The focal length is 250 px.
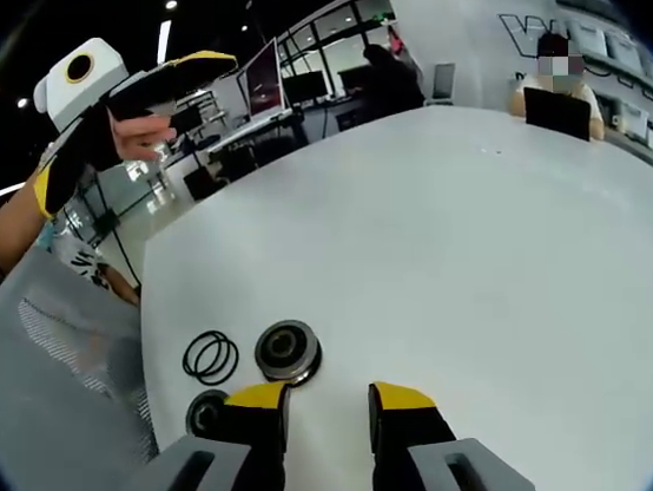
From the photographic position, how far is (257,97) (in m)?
0.74

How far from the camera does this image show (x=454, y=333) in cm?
13.6

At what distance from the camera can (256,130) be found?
63.0cm

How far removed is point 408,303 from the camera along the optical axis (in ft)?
0.55

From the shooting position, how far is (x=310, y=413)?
12.0 cm

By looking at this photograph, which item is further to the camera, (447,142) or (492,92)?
(492,92)

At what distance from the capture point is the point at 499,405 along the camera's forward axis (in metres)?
0.09

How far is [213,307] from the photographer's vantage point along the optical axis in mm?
219

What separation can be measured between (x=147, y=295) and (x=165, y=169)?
3861mm

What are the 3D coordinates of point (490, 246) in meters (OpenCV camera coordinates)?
(0.145, -0.002, 0.186)

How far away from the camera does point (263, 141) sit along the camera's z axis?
2592 millimetres

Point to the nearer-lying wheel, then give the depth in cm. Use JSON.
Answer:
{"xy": [288, 349], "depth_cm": 13.8}

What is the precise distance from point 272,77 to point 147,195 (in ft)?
17.11

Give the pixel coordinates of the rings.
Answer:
[210, 357]

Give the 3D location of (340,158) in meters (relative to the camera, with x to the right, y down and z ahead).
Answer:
(0.027, -0.175, 0.480)

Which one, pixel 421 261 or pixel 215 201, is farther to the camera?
pixel 215 201

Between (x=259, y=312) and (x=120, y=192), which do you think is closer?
(x=259, y=312)

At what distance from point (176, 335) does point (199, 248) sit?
16.3 centimetres

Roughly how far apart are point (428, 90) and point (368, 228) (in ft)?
7.81
